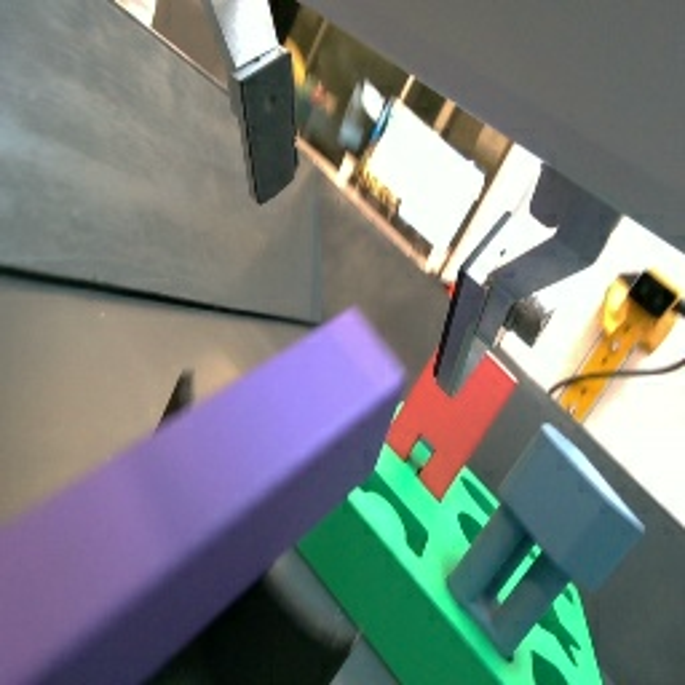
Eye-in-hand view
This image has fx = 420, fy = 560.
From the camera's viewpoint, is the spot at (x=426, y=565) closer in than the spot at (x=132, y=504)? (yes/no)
no
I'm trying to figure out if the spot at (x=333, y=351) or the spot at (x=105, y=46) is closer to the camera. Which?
Going with the spot at (x=333, y=351).
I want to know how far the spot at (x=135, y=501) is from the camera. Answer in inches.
Somewhere near 4.8 inches.
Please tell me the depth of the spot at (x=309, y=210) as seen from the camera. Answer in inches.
Estimated at 25.6 inches.
